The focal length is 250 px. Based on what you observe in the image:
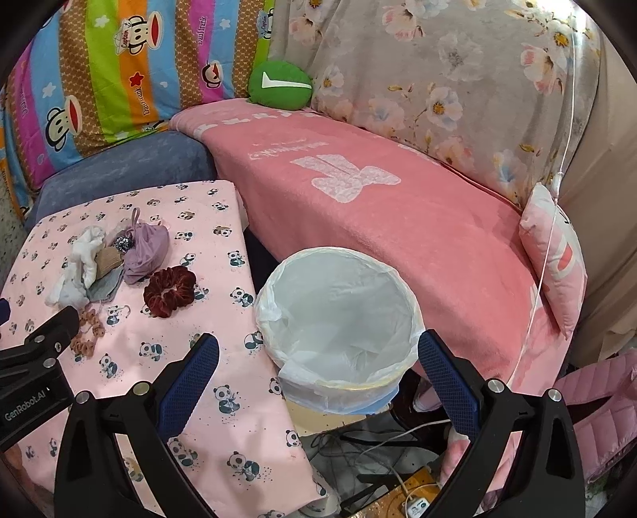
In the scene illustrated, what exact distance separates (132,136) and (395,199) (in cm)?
112.1

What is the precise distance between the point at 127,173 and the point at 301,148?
585 millimetres

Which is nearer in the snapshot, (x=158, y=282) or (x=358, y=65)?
(x=158, y=282)

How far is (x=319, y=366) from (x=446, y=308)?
0.979 ft

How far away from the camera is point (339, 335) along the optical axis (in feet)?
1.785

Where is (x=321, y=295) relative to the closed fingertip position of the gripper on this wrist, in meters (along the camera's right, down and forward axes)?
(0.002, 0.017, 0.367)

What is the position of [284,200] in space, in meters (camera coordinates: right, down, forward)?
(-0.081, -0.155, 0.543)

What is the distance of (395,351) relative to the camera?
36.2 centimetres

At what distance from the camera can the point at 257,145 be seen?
2.109 ft

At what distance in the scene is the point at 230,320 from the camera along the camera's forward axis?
1.026 feet

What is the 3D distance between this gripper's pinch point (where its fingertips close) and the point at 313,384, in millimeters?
162

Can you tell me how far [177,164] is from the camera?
695 mm

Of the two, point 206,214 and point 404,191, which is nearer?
point 206,214

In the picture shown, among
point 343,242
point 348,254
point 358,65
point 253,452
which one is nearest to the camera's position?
point 253,452

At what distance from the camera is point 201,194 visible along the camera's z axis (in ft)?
1.660

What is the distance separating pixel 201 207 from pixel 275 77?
100.6 centimetres

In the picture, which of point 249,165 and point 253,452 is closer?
point 253,452

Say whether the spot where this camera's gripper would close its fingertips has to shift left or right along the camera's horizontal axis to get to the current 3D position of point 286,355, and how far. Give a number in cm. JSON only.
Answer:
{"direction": "left", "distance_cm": 4.0}

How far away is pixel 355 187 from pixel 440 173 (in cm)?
43.1

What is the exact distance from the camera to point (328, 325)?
539 millimetres

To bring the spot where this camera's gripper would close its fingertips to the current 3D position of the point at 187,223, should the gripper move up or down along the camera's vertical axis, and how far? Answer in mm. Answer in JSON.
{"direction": "up", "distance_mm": 125}

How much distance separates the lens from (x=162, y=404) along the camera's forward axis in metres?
0.061

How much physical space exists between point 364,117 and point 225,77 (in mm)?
725

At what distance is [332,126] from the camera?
0.942 m

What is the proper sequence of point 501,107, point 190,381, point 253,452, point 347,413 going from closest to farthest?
point 190,381, point 253,452, point 347,413, point 501,107

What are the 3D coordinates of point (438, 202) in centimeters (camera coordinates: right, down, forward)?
(31.7, -17.5, 58.8)

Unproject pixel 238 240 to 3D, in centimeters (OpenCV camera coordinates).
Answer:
(-14.5, -5.0, 42.4)
